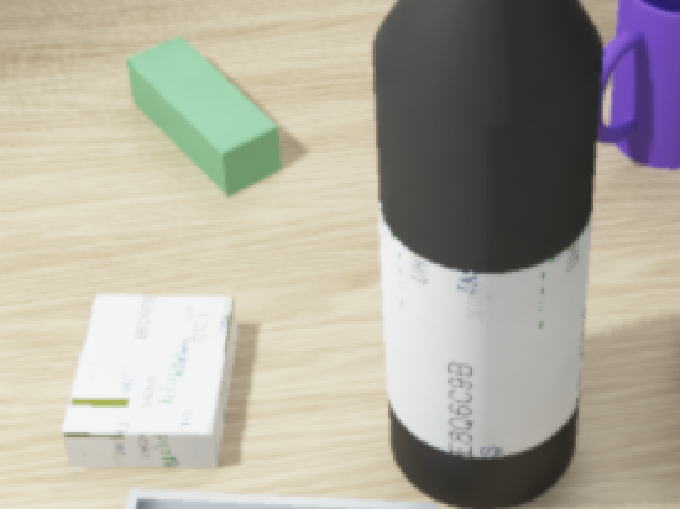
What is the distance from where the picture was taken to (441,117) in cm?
61.0

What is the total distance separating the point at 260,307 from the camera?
868 millimetres

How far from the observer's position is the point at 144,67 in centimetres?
95.2

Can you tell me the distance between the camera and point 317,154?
94.5 centimetres

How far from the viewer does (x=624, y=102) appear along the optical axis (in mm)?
909
